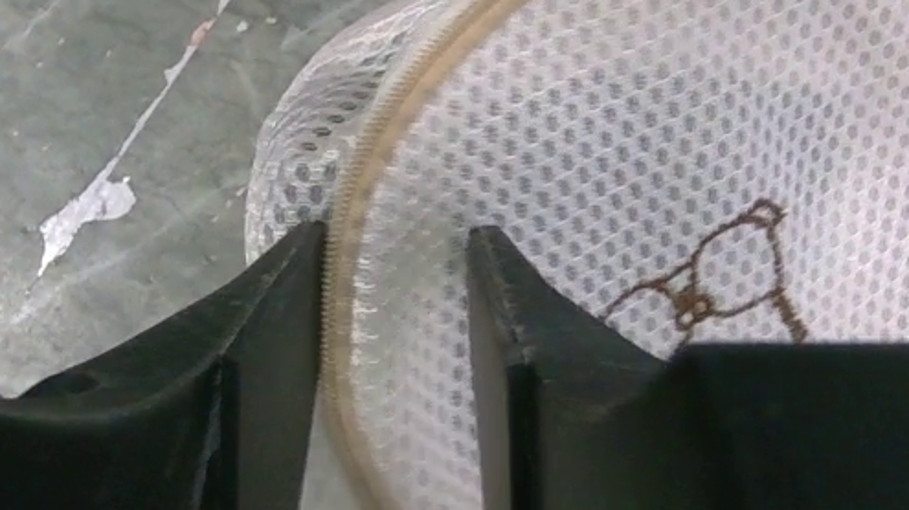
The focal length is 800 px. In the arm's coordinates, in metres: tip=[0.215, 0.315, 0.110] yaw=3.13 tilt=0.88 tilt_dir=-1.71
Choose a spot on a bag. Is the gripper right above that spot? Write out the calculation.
Bag: at (665, 127)
Going straight down, the gripper lands at: (398, 241)
Gap right in the picture ≈ 0.052 m
Gap up in the picture ≈ 0.021 m
Picture right, in the arm's axes = (cos(yaw), sin(yaw)) = (cos(3.13), sin(3.13)) = (-1.000, 0.012)
Picture up, in the arm's axes = (-sin(yaw), cos(yaw)) = (-0.012, -1.000)
Move = gap right * picture right + gap up * picture up = 0.052 * (-1.000, 0.012) + 0.021 * (-0.012, -1.000) = (-0.052, -0.020) m
Goal = tip + move = (0.215, 0.315) + (-0.052, -0.020) = (0.163, 0.295) m
Length of the move = sqrt((-0.052)^2 + (-0.020)^2) = 0.056 m
Lined up (within 0.02 m)? 0.056 >= 0.02, so no
